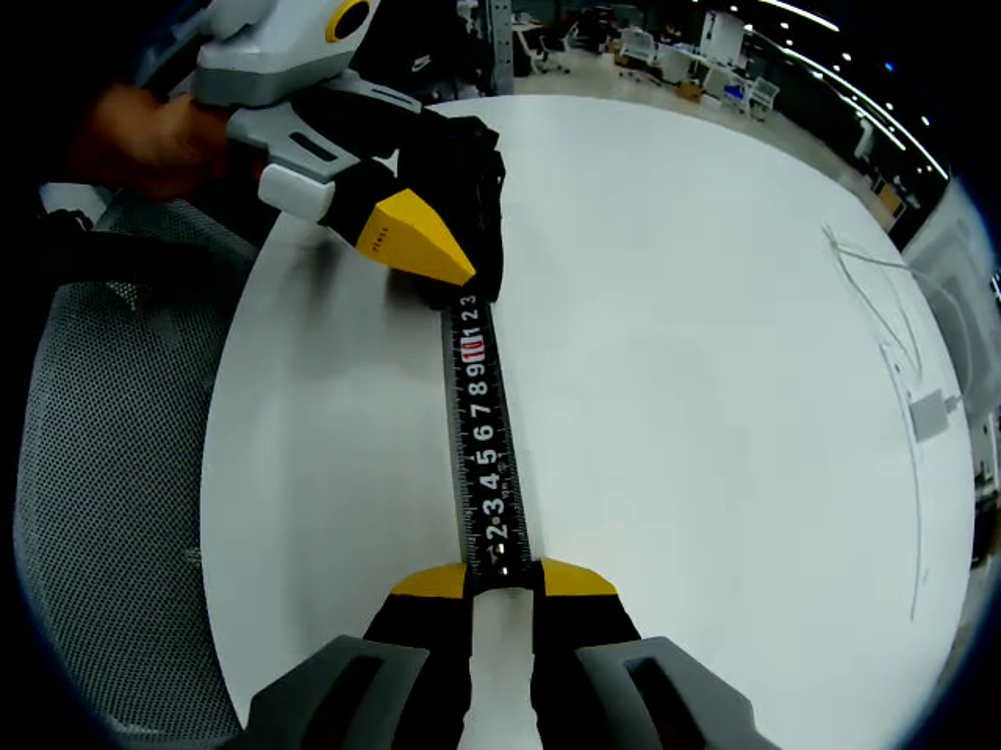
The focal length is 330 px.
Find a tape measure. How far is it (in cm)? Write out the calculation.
Position in the image: (488, 491)
Edges: (454, 447), (509, 438)
Span in the image = √((509 - 454)² + (447 - 438)²) = 56 px
Actual span ≈ 2.1 cm
Distance = focal length × actual span / span in the image = 330 × 2.1 / 56 = 12.4 cm
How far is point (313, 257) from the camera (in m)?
0.200
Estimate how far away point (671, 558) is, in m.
0.121
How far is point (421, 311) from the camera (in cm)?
17.4
